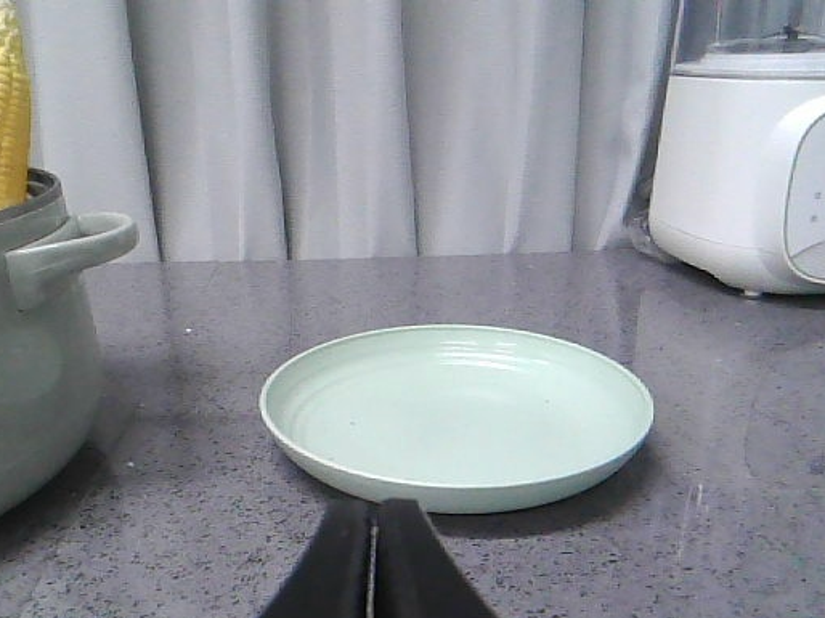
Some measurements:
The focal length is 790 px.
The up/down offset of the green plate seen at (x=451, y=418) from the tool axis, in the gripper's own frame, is 0.114 m down.
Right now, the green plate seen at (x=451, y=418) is 0.318 m from the gripper tips.
